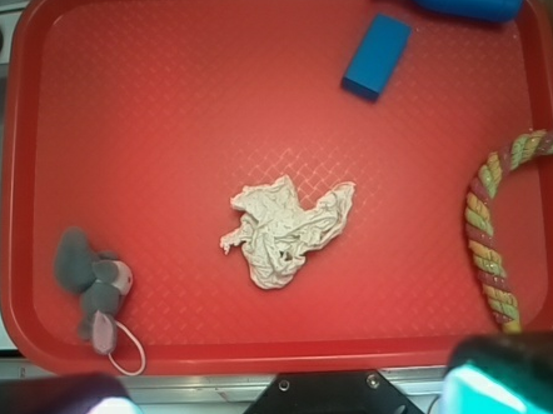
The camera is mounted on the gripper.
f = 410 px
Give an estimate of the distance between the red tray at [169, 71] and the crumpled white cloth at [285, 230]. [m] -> 0.154
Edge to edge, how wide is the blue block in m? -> 0.030
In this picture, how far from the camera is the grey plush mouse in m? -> 0.279
